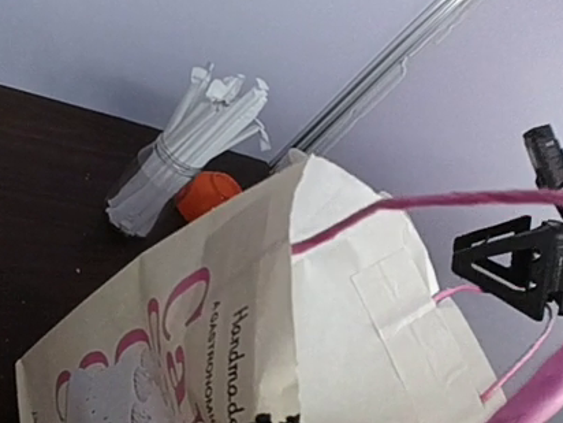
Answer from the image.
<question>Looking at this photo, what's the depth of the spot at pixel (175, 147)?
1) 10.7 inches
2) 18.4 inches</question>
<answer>2</answer>
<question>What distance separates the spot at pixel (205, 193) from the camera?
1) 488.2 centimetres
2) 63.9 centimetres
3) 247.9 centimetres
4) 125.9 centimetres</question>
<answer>2</answer>
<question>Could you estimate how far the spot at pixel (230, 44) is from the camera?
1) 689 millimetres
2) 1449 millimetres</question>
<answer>1</answer>
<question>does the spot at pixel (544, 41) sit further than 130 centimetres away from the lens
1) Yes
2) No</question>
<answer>2</answer>
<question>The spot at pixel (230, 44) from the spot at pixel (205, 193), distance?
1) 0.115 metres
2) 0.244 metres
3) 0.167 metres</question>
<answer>2</answer>
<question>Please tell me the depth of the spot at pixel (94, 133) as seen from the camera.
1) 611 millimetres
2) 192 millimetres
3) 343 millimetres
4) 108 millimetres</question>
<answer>1</answer>
